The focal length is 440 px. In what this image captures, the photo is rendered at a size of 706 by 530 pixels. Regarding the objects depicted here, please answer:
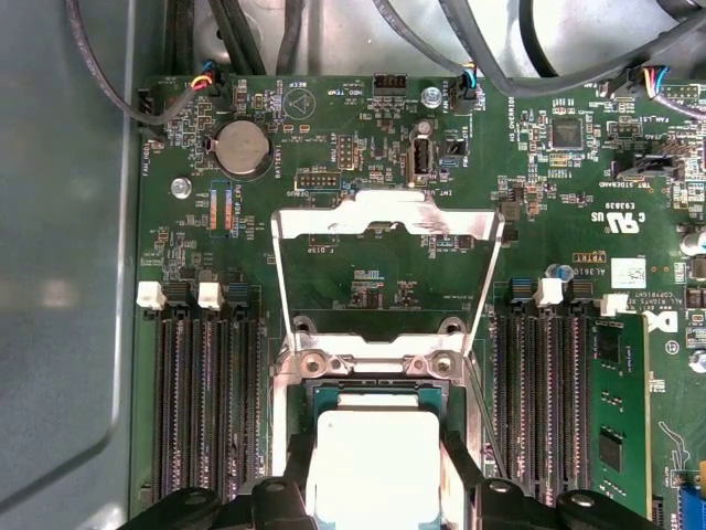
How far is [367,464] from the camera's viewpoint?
5.91 inches

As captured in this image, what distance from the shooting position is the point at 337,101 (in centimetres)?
16.7

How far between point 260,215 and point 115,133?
2.27 inches

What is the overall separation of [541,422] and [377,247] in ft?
0.284

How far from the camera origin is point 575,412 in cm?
15.6

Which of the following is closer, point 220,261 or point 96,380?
point 96,380

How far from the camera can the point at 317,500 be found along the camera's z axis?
0.496ft

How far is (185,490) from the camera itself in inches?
4.05

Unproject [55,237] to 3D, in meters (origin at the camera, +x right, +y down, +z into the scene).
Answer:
(-0.084, -0.009, 0.124)

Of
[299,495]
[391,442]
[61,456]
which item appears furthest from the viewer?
[391,442]

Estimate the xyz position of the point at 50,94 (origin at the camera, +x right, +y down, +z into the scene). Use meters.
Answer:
(-0.084, -0.049, 0.121)

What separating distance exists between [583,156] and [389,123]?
74 millimetres

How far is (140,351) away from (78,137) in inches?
2.99

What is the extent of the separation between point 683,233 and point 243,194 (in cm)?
16.7

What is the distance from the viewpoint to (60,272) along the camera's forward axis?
0.126m

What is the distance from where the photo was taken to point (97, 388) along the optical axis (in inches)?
5.64

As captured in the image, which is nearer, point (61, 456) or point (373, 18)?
point (61, 456)

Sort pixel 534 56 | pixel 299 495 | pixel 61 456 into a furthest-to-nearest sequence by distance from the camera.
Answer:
pixel 534 56, pixel 61 456, pixel 299 495

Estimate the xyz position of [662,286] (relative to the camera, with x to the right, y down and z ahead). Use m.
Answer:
(0.117, 0.006, 0.163)

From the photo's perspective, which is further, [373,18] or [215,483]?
[373,18]

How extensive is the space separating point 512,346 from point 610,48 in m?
0.133

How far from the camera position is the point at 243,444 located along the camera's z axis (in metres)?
0.158

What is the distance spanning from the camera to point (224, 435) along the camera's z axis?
0.158 metres
